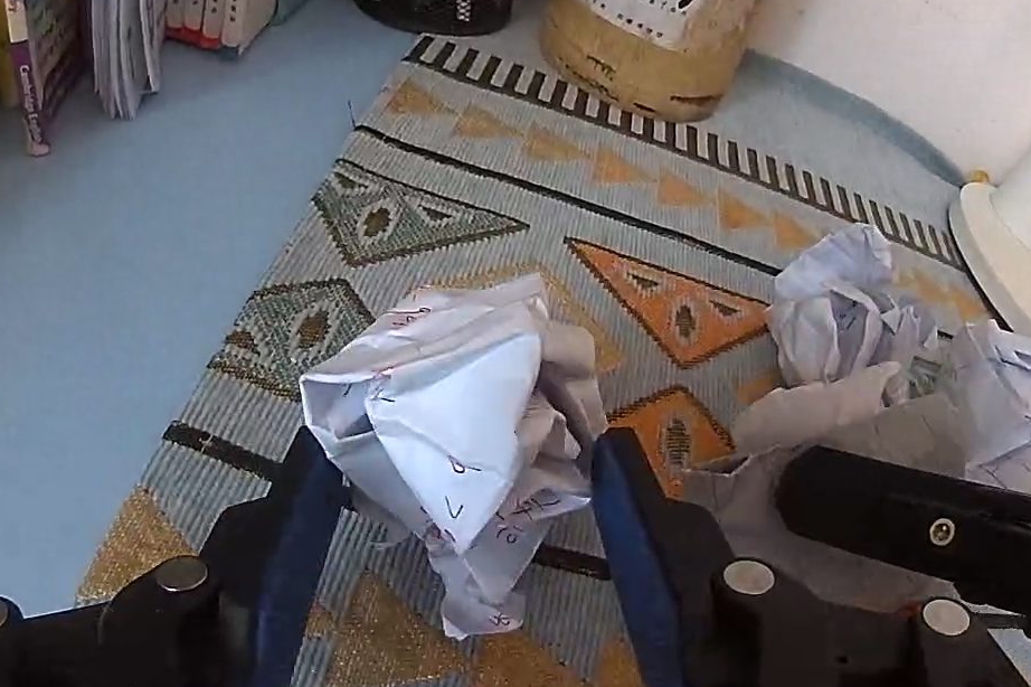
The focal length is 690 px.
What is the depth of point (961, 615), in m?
0.061
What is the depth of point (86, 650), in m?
0.065
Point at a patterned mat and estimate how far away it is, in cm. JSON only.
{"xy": [425, 215], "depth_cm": 21.3}
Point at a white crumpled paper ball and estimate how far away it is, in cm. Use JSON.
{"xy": [459, 405], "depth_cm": 9.9}
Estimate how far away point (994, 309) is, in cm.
26.5
